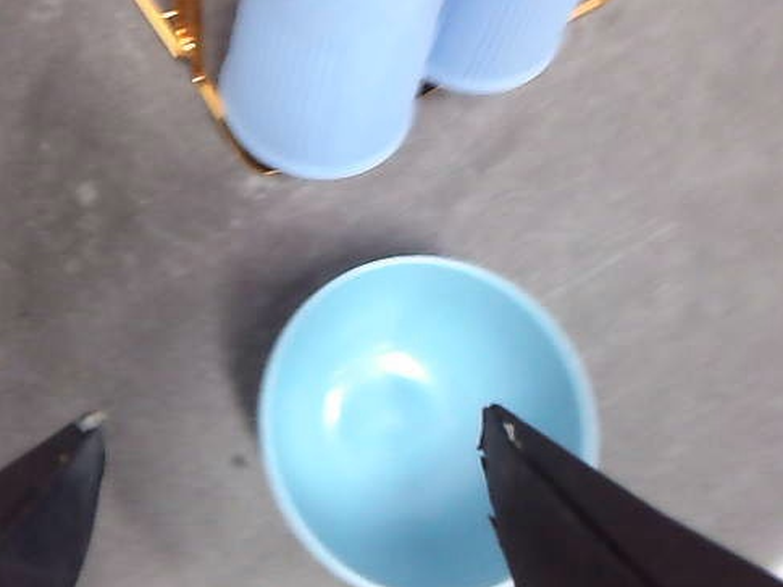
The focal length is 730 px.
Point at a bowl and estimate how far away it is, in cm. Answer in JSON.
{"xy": [388, 366], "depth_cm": 31.8}
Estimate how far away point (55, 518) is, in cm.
10.2
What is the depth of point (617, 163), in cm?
37.4
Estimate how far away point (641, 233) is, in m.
0.363
